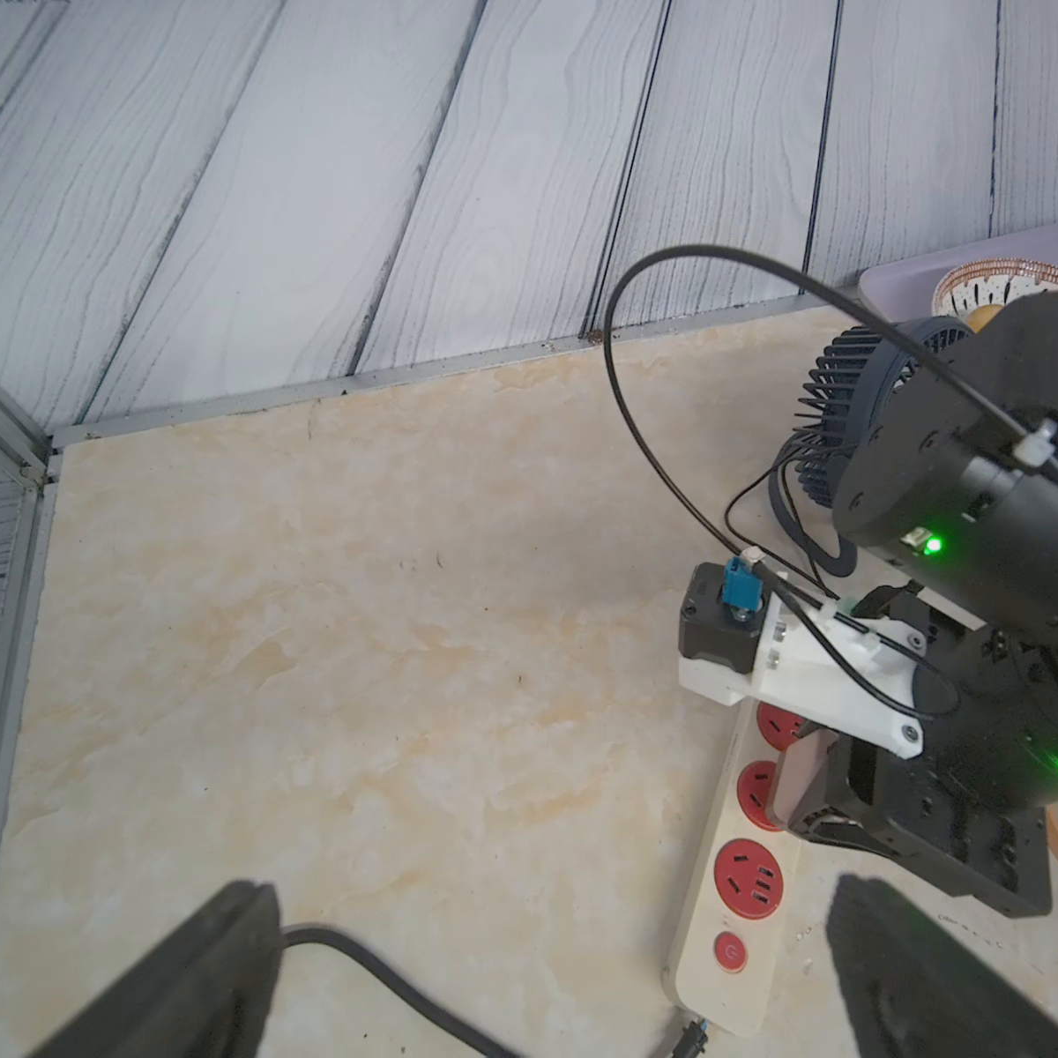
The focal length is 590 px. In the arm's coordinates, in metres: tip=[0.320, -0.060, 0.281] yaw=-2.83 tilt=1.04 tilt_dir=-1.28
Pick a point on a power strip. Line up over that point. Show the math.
Power strip: pixel (719, 967)
Where the gripper would land: (524, 943)
Offset right in the picture ≈ 0.098 m
Offset up in the picture ≈ -0.011 m
Picture right, in the arm's axes = (cos(yaw), sin(yaw)) = (cos(-2.83), sin(-2.83)) = (-0.952, -0.307)
Picture up, in the arm's axes = (-sin(yaw), cos(yaw)) = (0.307, -0.952)
Move = offset right * picture right + offset up * picture up = 0.098 * (-0.952, -0.307) + (-0.011) * (0.307, -0.952) = (-0.097, -0.020) m
New position = tip + move = (0.320, -0.060) + (-0.097, -0.020) = (0.223, -0.080) m
Distance to move = sqrt((-0.097)^2 + (-0.020)^2) = 0.099 m
Lined up before the move (within 0.02 m)? 0.099 >= 0.02, so no
